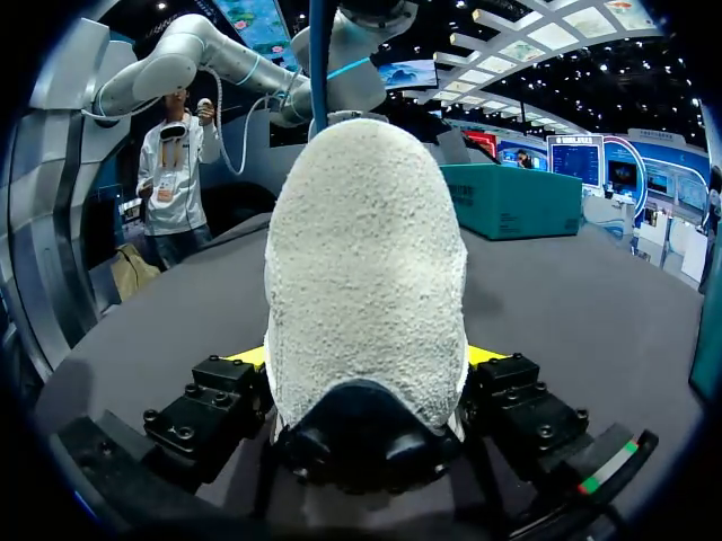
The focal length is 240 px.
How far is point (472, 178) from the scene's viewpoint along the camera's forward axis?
0.44 m

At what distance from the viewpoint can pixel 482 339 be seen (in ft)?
0.53

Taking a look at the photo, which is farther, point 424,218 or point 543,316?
point 543,316

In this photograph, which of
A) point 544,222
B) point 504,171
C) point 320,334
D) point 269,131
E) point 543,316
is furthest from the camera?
point 269,131

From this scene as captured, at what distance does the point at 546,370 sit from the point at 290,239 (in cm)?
17.3

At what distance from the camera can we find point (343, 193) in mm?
68

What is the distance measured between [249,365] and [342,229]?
61mm

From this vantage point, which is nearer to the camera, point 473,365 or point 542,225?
point 473,365

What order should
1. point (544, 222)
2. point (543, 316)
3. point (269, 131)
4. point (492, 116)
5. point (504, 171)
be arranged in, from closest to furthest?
1. point (543, 316)
2. point (504, 171)
3. point (544, 222)
4. point (269, 131)
5. point (492, 116)

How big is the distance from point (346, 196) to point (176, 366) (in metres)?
0.19

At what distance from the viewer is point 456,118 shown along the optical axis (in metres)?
5.34

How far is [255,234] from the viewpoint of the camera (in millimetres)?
550

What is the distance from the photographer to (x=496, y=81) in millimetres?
4134

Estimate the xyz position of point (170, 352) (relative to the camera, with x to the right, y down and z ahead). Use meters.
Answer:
(-0.168, 0.080, 0.143)

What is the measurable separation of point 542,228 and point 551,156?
23.551 ft

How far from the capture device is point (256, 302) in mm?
231

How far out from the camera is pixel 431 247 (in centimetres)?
6.6

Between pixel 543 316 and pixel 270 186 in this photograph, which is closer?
pixel 543 316

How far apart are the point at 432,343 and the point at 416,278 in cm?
1.8

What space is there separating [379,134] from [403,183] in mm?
20

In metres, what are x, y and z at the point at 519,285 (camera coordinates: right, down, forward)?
(0.176, 0.030, 0.232)

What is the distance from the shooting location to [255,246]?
0.45 meters

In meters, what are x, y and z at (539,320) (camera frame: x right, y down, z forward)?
(0.156, 0.055, 0.168)
